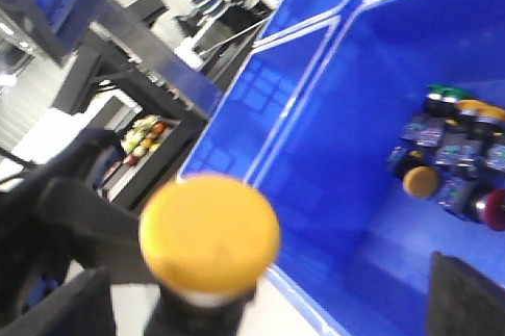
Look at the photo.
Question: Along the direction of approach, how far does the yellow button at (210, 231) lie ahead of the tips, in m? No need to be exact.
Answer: Around 0.04m to go.

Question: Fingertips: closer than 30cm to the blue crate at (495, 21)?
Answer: no

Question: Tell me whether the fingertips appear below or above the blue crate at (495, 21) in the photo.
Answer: The fingertips appear below the blue crate at (495, 21) in the photo.

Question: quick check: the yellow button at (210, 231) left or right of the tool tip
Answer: Left, no doubt.

